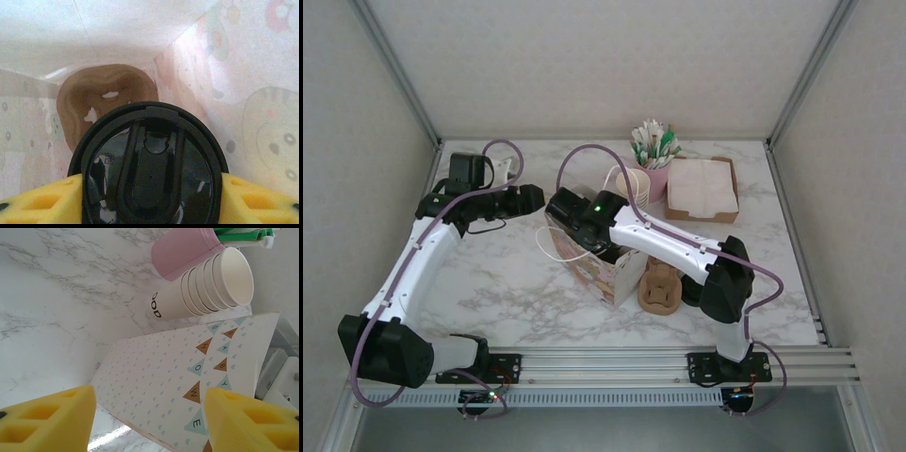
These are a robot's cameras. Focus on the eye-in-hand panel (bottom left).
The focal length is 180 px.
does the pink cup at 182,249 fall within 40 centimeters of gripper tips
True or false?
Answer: True.
